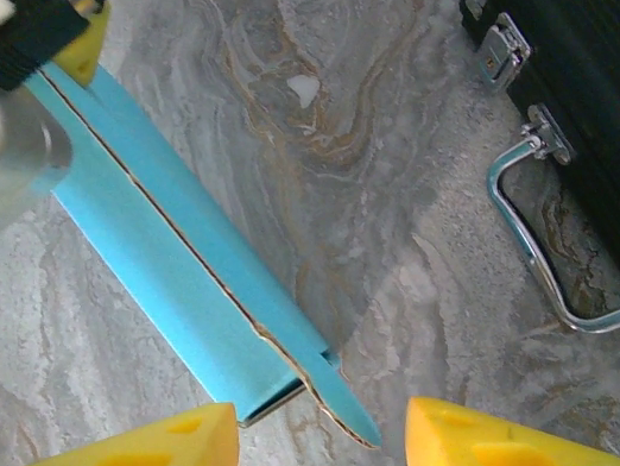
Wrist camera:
### On a centred gripper, which side is a bumper pad against the black case near (607, 26) least needed, right or left?
Left.

### If you read the photo like a line of Hebrew text, does the black case near (607, 26) come before or after the middle?
Before.

